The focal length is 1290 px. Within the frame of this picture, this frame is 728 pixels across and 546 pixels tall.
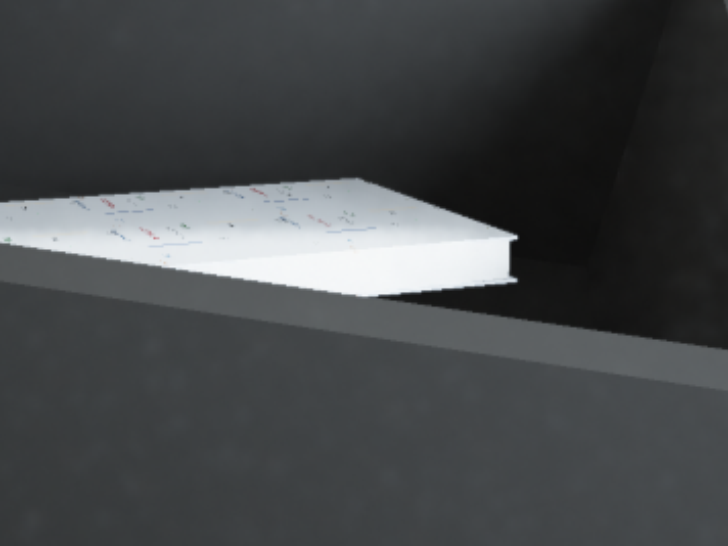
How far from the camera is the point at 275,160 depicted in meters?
0.563

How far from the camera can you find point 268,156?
0.562 m

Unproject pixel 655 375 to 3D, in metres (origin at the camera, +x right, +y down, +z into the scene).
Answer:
(0.063, 0.022, 0.294)

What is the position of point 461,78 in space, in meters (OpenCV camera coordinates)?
(0.039, -0.079, 0.531)

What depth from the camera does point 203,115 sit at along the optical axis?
1.804 feet

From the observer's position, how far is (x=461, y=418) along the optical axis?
1.001ft

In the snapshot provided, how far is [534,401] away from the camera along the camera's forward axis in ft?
0.984

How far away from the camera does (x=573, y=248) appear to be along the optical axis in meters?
0.584

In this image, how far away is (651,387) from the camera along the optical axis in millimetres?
295

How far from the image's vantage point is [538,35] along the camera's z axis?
1.696ft

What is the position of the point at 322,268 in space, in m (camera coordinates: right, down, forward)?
(-0.013, -0.001, 0.397)

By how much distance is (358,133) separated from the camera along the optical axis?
0.552 metres
